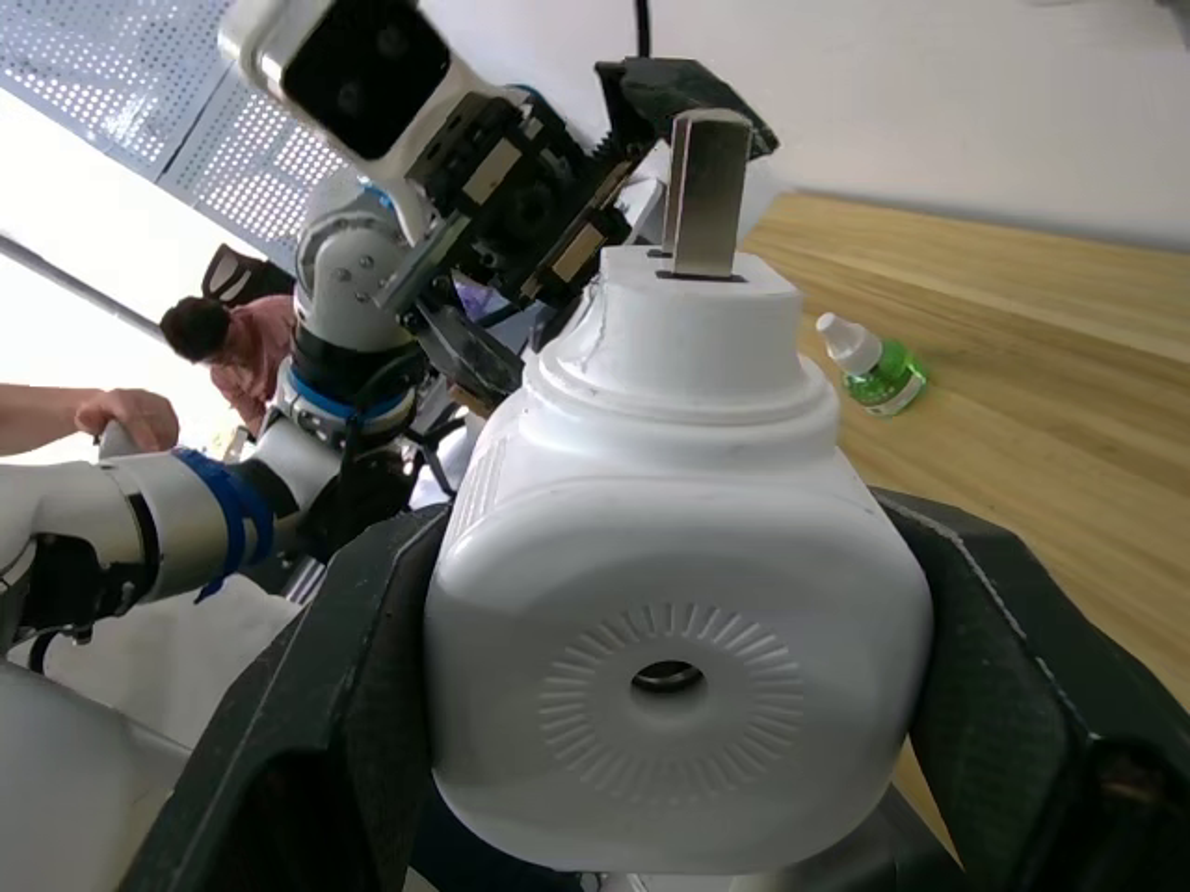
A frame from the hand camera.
Pulling the green liquid bottle at (882, 372) toward the side edge of the photo it's farthest from: right or left? Answer: left
If the green liquid bottle at (882, 372) were pushed sideways toward the image's nearest edge, would it go left or right? Answer: right
If the image were rotated by two quarter turns, would the tall white cap at (852, 344) sit on the right or left? Answer: left
